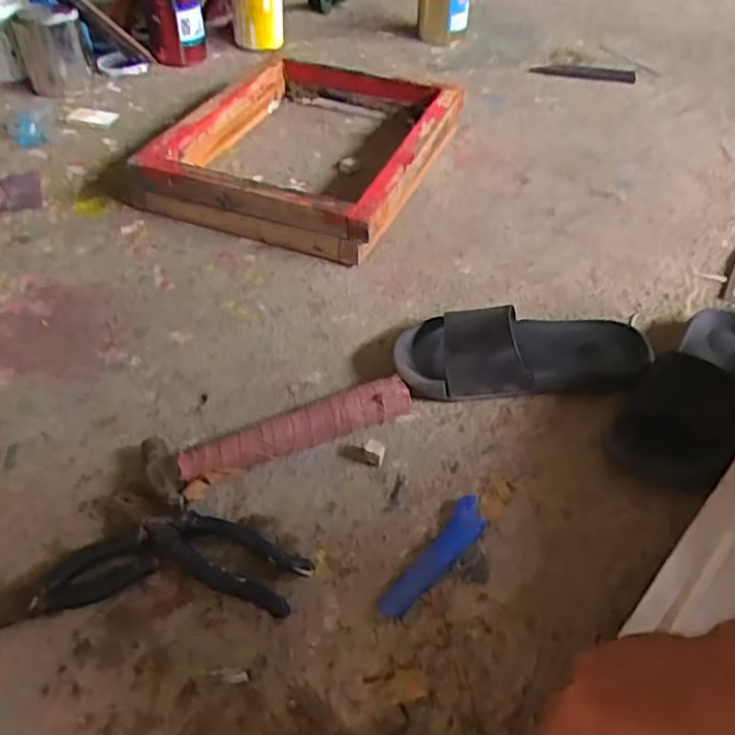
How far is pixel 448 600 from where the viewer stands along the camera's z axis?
538 mm

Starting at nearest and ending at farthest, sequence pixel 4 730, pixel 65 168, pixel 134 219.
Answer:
pixel 4 730
pixel 134 219
pixel 65 168

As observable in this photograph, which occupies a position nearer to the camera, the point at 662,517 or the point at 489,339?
the point at 662,517

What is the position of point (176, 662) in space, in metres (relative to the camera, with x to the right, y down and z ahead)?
(-0.147, 0.227, 0.502)

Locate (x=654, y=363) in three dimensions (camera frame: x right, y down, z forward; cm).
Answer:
(29.1, -0.4, 66.0)

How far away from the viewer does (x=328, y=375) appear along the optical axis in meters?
0.710

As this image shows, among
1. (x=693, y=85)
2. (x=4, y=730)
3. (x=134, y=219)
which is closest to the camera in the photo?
(x=4, y=730)

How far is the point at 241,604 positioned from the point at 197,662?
0.053 m

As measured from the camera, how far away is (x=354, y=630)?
1.703 ft

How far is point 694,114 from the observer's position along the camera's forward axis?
1.106 m

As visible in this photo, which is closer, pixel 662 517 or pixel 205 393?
pixel 662 517

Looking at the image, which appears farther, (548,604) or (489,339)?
(489,339)

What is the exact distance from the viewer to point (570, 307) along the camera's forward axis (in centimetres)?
77.7

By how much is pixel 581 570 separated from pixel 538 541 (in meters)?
0.042

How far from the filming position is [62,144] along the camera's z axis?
101.6 cm

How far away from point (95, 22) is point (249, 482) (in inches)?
36.93

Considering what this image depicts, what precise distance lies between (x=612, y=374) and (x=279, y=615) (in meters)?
0.405

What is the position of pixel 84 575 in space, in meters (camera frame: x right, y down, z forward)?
(-0.234, 0.172, 0.540)

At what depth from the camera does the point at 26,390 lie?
673mm

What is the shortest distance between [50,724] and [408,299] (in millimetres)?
543

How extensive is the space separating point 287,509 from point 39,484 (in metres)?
0.227

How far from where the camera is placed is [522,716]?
47.3 centimetres

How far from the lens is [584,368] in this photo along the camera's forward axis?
68.1 centimetres
